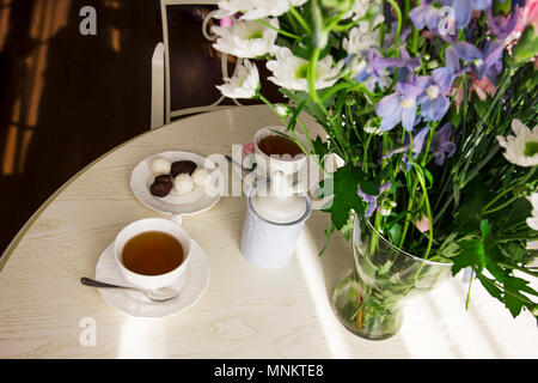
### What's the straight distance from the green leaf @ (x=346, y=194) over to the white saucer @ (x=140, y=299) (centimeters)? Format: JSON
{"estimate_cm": 33.4}

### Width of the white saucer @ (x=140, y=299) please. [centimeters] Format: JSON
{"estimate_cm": 14.1}

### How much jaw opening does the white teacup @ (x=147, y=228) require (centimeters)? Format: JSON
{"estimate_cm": 9.7}

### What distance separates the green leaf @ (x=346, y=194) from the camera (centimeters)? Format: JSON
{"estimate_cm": 85.9}

